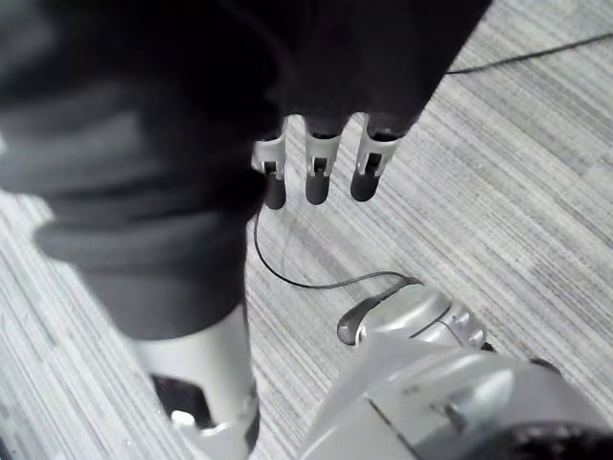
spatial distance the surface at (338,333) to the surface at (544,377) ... 41.4cm
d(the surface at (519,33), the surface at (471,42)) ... 8.1cm
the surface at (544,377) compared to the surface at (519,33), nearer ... the surface at (544,377)
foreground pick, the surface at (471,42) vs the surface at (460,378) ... the surface at (460,378)
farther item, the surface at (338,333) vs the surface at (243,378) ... the surface at (338,333)
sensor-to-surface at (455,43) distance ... 7.1cm
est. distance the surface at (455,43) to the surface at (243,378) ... 10.3cm
